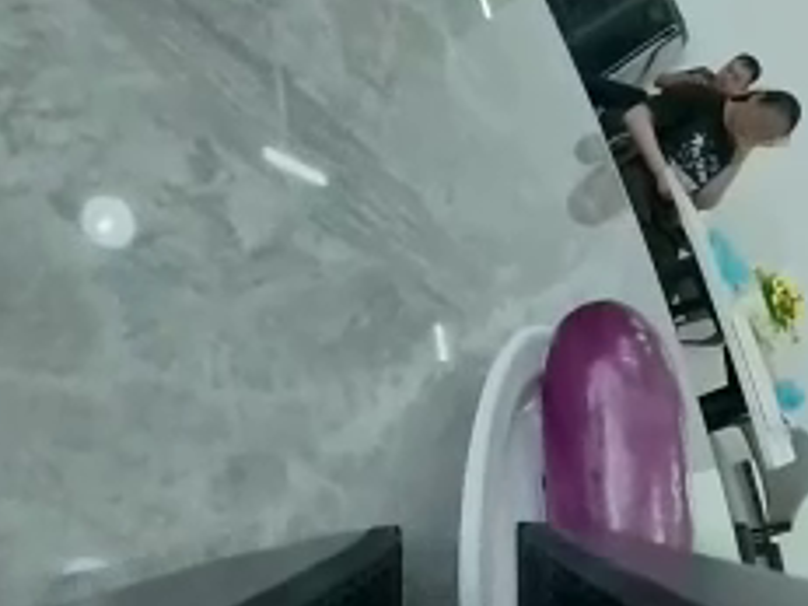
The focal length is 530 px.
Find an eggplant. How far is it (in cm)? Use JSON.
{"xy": [613, 422], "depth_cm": 15.7}
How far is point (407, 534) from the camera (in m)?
0.124
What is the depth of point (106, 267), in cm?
8.9
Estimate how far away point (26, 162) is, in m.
0.082
